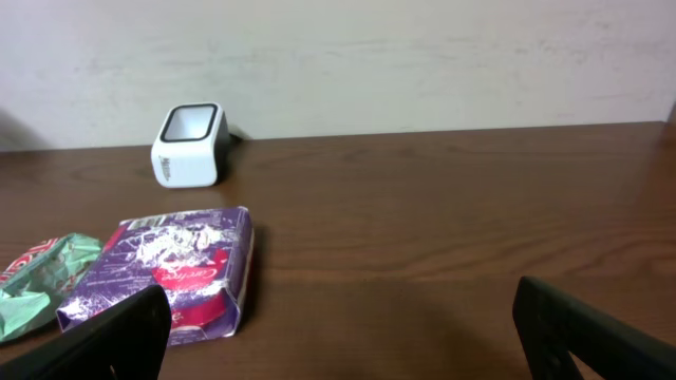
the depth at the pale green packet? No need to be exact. 11 inches.
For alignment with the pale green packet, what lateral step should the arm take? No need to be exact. Left: 10 inches.
